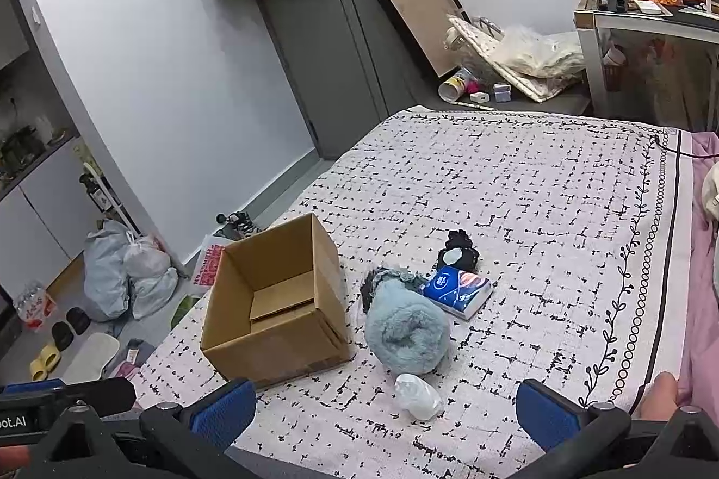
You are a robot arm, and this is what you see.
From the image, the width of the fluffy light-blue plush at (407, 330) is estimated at 0.09 meters.
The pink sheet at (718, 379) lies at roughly 0.27 meters from the camera.
